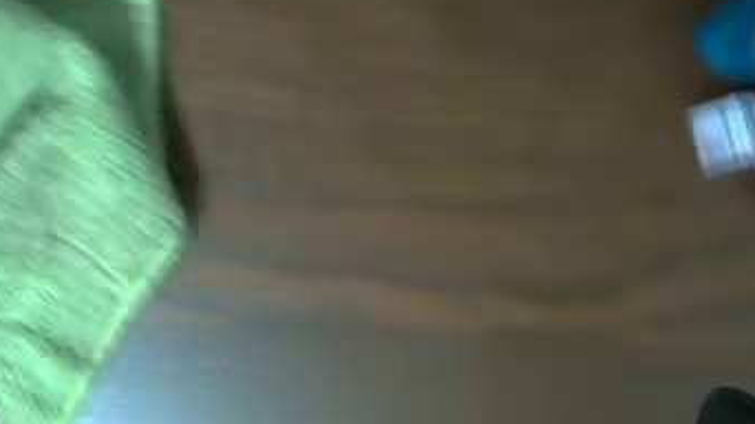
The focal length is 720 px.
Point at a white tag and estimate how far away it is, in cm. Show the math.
Pixel: (729, 131)
Edges: (721, 96), (737, 172)
Size in pixels = √((737 − 721)² + (172 − 96)²) = 78 px
Real size ≈ 2.9 cm
Depth = focal length × real size / size in pixels = 720 × 2.9 / 78 = 26.8 cm
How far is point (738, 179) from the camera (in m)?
0.26
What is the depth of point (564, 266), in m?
0.27
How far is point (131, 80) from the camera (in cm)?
25.9
